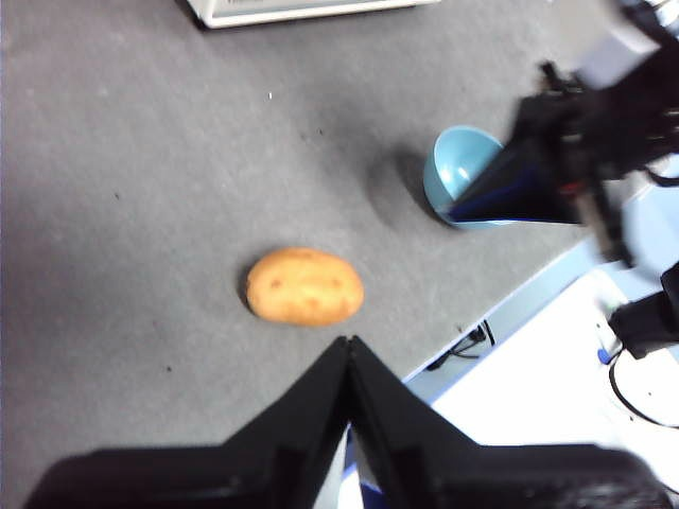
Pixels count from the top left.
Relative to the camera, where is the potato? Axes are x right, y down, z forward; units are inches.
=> (-1.5, 0.9, 15.0)
